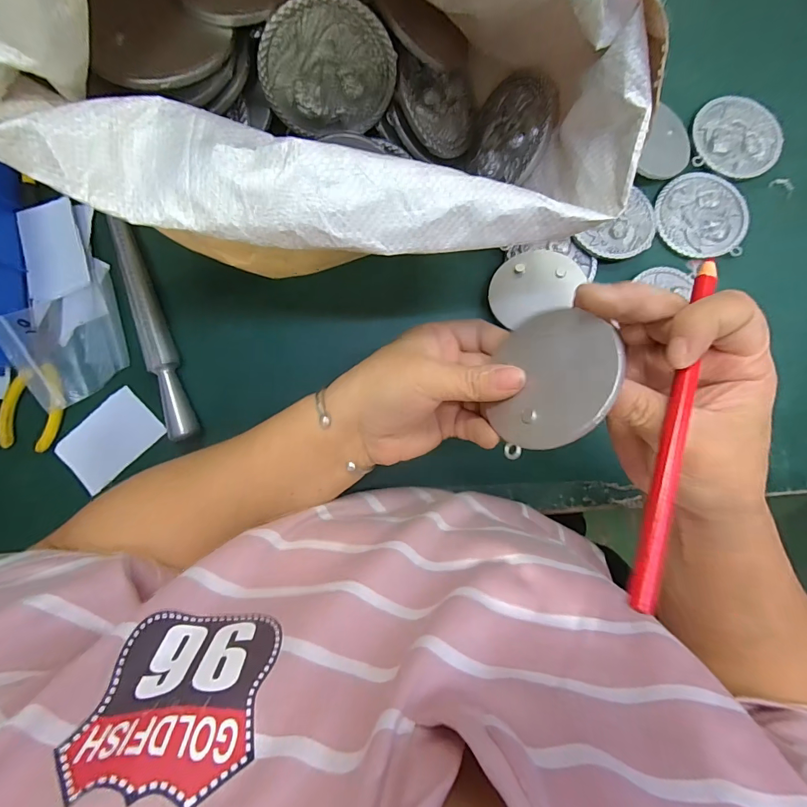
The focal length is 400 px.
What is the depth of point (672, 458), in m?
0.172
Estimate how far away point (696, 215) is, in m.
0.332
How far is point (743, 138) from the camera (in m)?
0.340
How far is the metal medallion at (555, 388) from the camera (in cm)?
20.1
